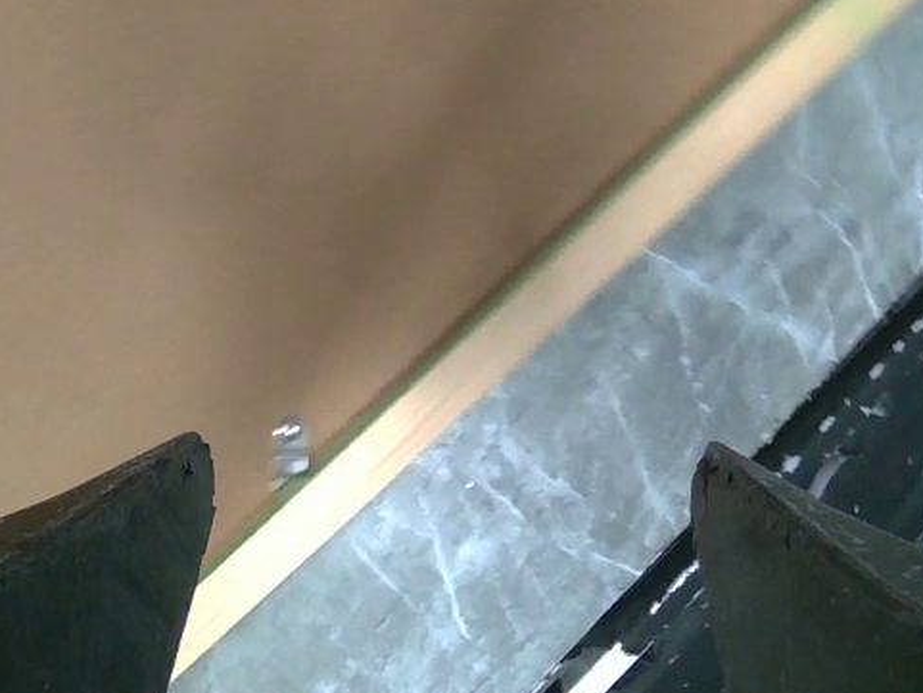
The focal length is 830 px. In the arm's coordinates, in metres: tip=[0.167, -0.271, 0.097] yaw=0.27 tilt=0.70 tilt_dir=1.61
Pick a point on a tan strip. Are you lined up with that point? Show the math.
Tan strip: pixel (795, 66)
Where the gripper would land if it went straight down: (408, 361)
Error right in the image ~ 0.107 m
Error up in the image ~ 0.080 m
Image right, in the arm's axes = (cos(yaw), sin(yaw)) = (cos(0.27), sin(0.27)) = (0.964, 0.267)
Image up, in the arm's axes = (-sin(yaw), cos(yaw)) = (-0.267, 0.964)
Move = error right * image right + error up * image up = 0.107 * (0.964, 0.267) + 0.080 * (-0.267, 0.964) = (0.082, 0.106) m
New position = tip + move = (0.167, -0.271) + (0.082, 0.106) = (0.249, -0.165) m
Length of the move = sqrt(0.082**2 + 0.106**2) = 0.134 m
Lined up (within 0.02 m)? 0.134 >= 0.02, so no
